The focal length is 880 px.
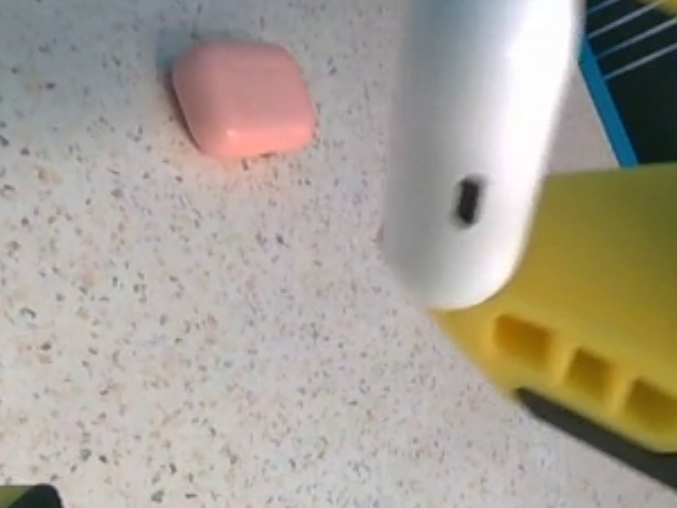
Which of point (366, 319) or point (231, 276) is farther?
point (366, 319)

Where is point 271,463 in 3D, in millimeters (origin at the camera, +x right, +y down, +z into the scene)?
(-22, 70, 300)

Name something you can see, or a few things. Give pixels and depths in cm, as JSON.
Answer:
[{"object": "white charging case", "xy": [475, 102], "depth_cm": 10.2}, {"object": "pink case", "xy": [242, 100], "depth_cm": 31.6}]

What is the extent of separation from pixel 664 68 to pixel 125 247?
530 millimetres

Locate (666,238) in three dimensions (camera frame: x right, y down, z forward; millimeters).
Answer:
(59, -3, 153)

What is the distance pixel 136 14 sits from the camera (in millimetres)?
318

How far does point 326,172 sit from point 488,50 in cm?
27.5

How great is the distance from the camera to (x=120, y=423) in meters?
0.26

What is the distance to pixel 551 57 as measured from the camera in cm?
10.1

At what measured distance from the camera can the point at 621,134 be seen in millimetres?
695

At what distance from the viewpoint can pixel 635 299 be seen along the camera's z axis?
0.14 m

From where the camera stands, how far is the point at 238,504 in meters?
0.28

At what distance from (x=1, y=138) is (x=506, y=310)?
0.18 m

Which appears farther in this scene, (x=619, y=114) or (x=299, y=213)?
(x=619, y=114)

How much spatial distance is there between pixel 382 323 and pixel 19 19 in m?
0.18

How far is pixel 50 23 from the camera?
288mm

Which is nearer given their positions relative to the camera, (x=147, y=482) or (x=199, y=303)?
(x=147, y=482)

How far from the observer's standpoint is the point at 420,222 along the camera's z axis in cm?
11.7
